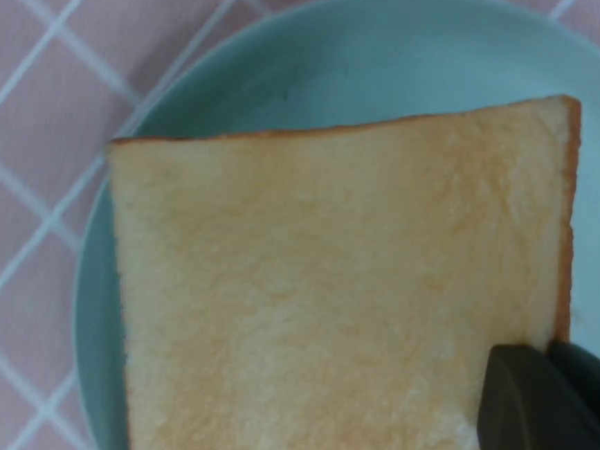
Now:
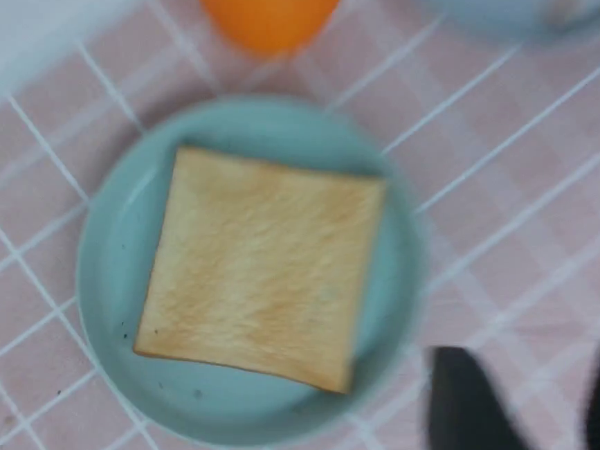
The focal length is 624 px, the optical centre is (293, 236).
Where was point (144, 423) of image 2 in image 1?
out of view
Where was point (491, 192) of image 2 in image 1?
out of view
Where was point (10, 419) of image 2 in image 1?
out of view
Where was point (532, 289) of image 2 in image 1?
out of view
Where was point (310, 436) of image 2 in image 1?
out of view
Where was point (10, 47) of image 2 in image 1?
out of view
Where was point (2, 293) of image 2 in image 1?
out of view
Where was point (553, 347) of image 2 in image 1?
out of view
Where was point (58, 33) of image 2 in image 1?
out of view
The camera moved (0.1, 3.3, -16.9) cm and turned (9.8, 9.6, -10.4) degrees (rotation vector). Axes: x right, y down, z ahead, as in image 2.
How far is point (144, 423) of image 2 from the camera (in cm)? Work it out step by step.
Match in image 1: out of view, so can't triangulate
Depth by eye ~ 35.5 cm
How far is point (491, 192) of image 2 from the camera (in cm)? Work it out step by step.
Match in image 1: out of view, so can't triangulate
Depth by eye ~ 38.3 cm
